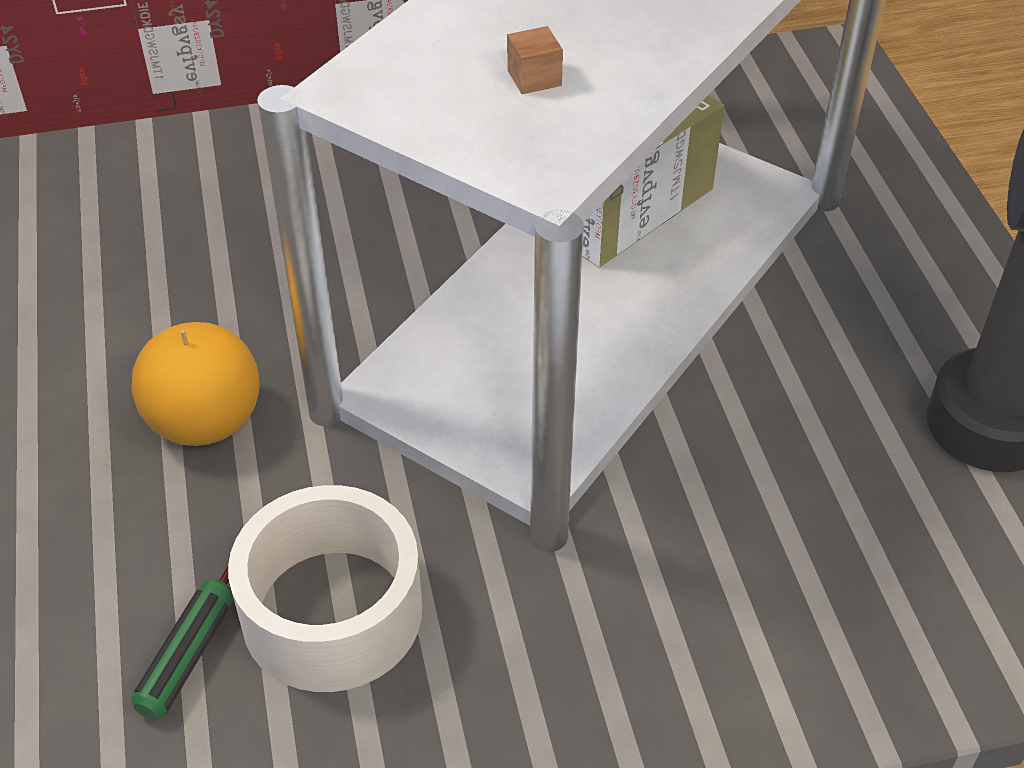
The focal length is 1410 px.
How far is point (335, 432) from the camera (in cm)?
82.5
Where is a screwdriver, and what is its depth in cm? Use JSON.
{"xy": [182, 648], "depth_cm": 70.6}
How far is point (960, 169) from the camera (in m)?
0.984
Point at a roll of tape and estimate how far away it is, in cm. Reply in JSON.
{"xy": [313, 535], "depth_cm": 75.3}
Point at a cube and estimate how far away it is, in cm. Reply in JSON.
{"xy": [534, 60], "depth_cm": 65.5}
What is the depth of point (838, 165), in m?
0.925
